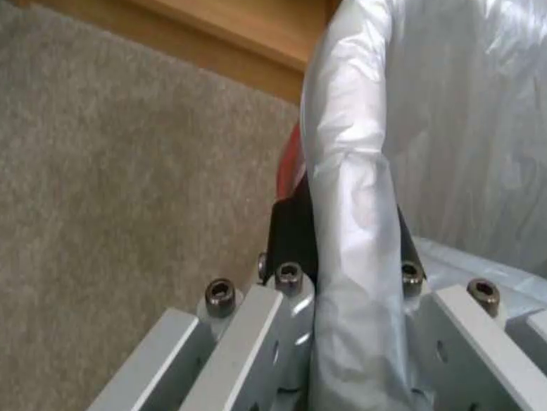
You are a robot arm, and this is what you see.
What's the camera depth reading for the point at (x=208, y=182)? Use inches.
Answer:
Roughly 16.5 inches from the viewpoint.
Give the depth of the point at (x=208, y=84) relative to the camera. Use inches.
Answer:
It's about 18.3 inches away.
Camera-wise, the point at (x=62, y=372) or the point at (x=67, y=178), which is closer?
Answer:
Looks like the point at (x=62, y=372).
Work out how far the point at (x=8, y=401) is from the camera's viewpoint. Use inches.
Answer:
About 12.0 inches.
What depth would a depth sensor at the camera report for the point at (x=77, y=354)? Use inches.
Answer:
I'd estimate 12.9 inches.
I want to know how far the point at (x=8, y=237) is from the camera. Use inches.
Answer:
Roughly 13.7 inches.
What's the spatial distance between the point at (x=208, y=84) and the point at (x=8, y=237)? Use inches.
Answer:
Somewhere around 9.9 inches.
